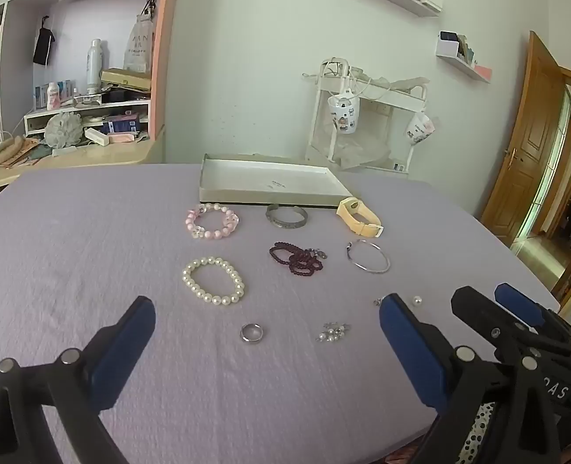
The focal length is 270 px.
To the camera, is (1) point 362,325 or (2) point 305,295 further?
(2) point 305,295

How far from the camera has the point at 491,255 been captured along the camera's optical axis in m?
0.471

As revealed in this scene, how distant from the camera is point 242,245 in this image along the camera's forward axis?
1.165 feet

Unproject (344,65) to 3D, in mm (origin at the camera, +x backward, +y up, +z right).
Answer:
(-733, 528, 196)

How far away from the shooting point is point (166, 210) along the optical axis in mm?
393

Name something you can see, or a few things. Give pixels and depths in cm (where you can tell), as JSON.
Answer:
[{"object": "dark red bead string", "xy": [298, 259]}, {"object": "yellow watch", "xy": [358, 212], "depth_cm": 47.2}, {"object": "white pearl bracelet", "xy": [214, 280]}, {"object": "lilac tablecloth", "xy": [51, 253], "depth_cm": 25.5}, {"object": "shallow grey tray", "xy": [270, 183], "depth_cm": 53.9}, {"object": "wooden door", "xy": [534, 148]}]

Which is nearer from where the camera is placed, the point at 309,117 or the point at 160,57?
the point at 160,57

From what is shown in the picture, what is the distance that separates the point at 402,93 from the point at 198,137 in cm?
79.1

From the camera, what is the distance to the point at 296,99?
100.4 centimetres

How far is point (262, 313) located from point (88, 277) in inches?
8.08

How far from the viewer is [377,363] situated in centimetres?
23.6

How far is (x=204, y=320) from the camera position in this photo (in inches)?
9.69

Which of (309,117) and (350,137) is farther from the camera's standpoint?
(309,117)

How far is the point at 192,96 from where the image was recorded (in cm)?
88.2

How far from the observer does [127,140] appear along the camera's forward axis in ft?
2.176

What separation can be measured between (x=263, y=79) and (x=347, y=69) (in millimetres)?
346

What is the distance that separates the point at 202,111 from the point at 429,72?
3.735ft

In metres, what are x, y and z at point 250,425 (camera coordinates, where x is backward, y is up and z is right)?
(-0.169, -0.150, -0.025)
